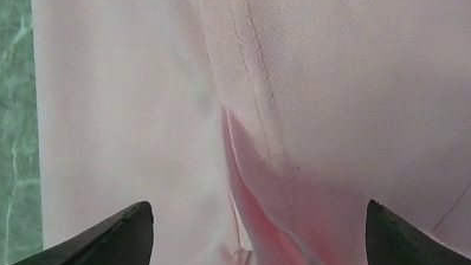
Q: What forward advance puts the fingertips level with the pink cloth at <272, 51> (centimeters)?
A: 5.8 cm
